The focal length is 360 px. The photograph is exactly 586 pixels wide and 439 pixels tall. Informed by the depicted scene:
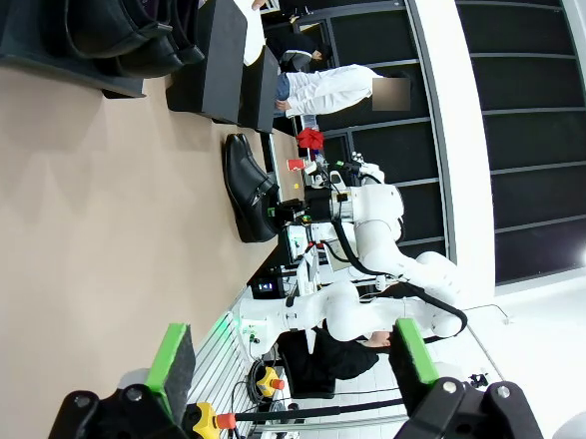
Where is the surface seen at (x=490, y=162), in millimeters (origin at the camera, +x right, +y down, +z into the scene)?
(2617, -775, 4285)

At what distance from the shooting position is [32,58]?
0.208 m

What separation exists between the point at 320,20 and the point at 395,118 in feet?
5.728

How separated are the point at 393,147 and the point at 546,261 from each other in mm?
2852

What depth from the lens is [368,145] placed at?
4970 millimetres

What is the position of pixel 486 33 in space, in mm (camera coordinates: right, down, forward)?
(2600, -2529, 3955)

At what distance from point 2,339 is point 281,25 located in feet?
16.978

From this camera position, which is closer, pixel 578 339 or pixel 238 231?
pixel 238 231

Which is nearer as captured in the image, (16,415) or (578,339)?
(16,415)

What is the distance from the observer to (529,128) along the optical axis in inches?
160.46

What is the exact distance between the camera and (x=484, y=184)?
4312 mm

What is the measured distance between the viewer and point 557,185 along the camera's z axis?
4.136 meters

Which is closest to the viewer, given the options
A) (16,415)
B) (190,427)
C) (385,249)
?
(16,415)

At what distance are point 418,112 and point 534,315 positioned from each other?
10.305 feet

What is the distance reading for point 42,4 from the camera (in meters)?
0.200

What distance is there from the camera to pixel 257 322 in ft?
3.665

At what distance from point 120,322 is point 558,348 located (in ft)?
14.071

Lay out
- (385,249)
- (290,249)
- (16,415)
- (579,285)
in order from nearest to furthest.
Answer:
(16,415) → (385,249) → (290,249) → (579,285)

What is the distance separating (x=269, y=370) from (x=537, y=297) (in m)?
4.581

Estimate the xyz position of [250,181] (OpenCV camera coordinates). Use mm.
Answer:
(-100, -89, 836)

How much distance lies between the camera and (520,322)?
3.746m

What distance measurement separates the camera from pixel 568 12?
137.69 inches
